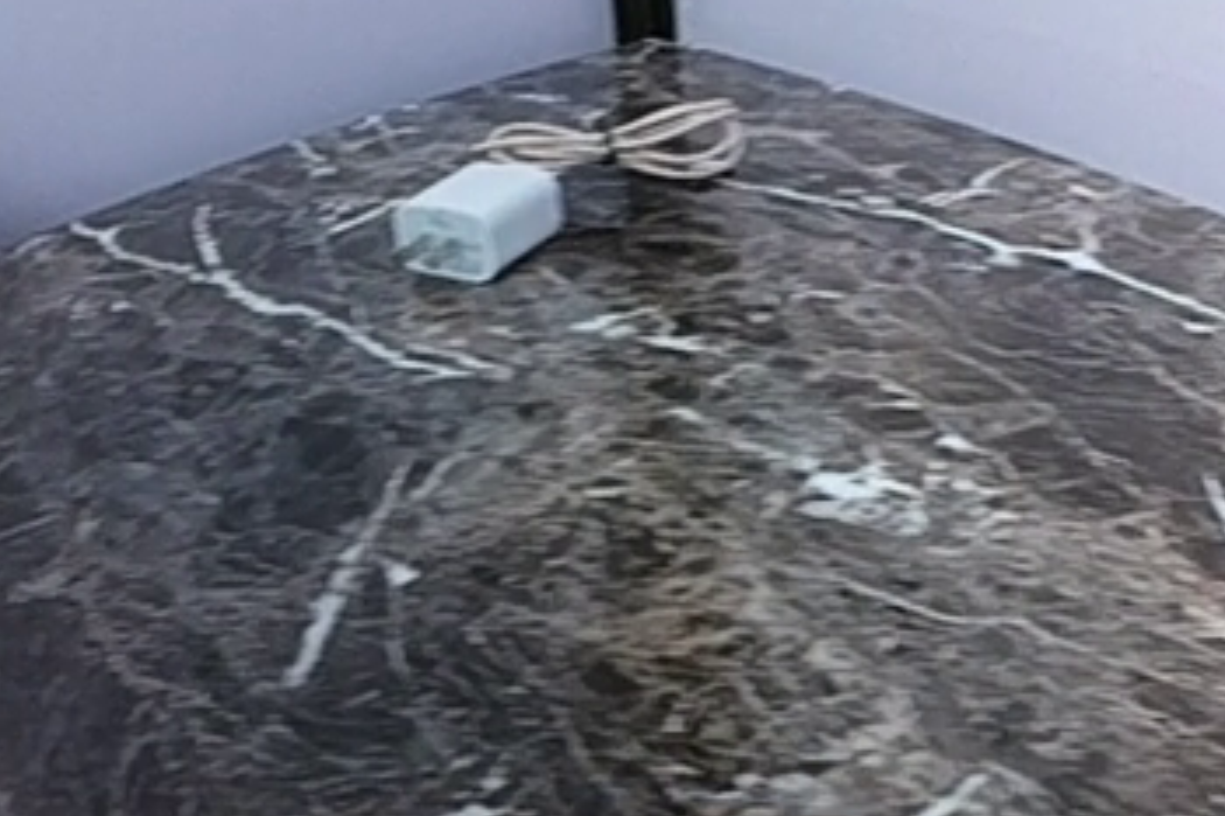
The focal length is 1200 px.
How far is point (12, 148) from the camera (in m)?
0.507
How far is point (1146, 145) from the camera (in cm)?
47.1
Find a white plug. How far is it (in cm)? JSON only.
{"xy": [488, 211], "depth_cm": 39.4}
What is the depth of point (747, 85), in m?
0.579
